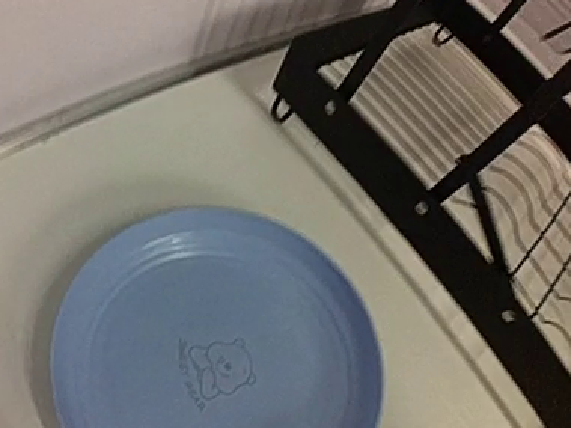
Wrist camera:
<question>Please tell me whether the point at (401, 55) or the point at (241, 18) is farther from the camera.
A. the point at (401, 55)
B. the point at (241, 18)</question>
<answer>A. the point at (401, 55)</answer>
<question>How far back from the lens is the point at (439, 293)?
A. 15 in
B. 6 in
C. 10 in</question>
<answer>A. 15 in</answer>
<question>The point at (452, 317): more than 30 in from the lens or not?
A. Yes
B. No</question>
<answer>B. No</answer>
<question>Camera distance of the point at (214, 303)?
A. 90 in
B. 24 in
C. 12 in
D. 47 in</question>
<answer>C. 12 in</answer>
